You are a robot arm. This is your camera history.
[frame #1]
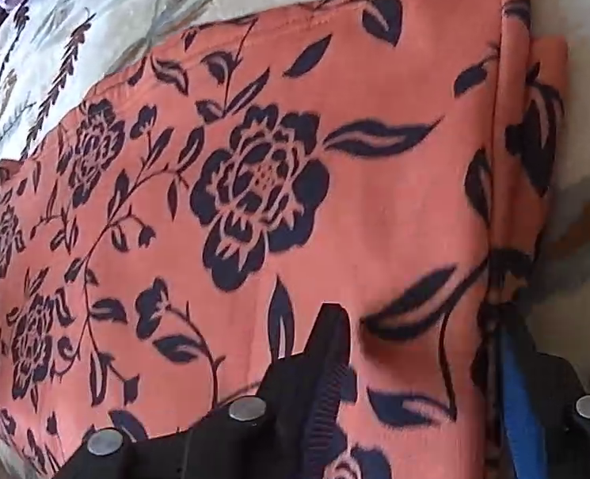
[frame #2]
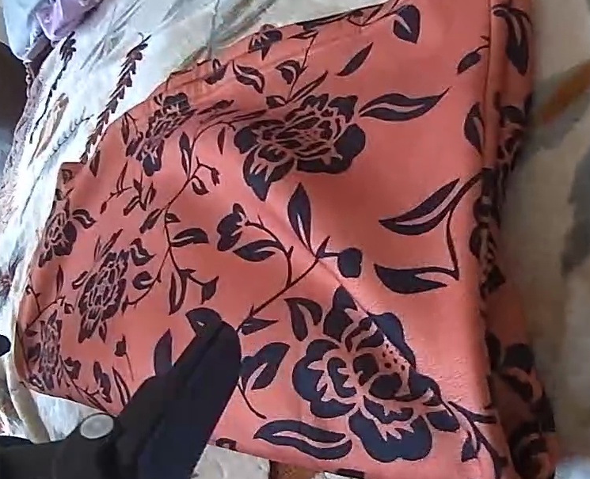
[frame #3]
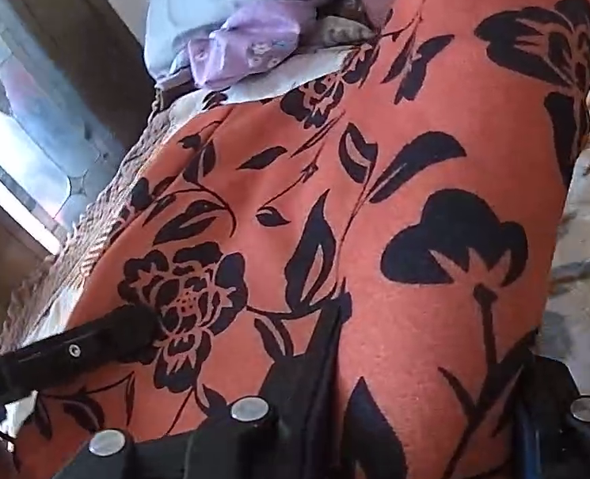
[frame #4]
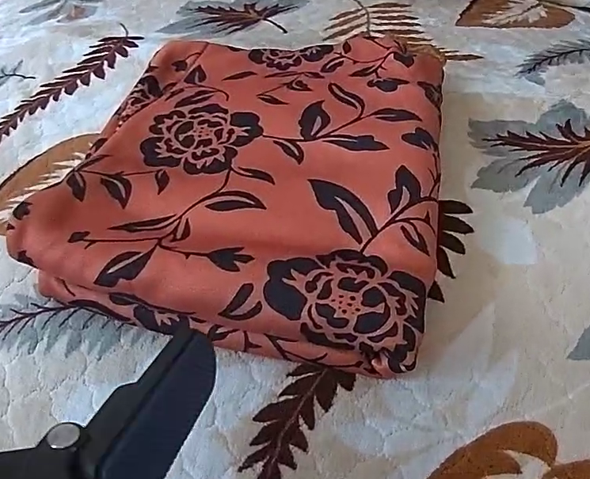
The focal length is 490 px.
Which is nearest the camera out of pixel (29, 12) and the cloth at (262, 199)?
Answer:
cloth at (262, 199)
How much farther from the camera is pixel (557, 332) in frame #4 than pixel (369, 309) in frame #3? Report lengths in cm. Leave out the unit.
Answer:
15.5
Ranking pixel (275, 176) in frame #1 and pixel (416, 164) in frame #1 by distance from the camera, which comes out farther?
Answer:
pixel (275, 176) in frame #1
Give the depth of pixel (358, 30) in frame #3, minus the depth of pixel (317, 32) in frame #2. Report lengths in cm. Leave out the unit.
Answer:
34.0
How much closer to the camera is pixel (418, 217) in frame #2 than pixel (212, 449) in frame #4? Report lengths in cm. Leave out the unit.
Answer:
5.6
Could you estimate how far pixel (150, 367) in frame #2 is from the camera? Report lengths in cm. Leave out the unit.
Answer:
25.7
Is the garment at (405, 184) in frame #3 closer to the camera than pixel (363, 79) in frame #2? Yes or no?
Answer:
Yes.
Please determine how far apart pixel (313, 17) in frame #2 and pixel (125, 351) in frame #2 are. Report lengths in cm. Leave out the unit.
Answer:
26.6
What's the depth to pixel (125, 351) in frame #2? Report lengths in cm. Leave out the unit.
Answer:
28.0
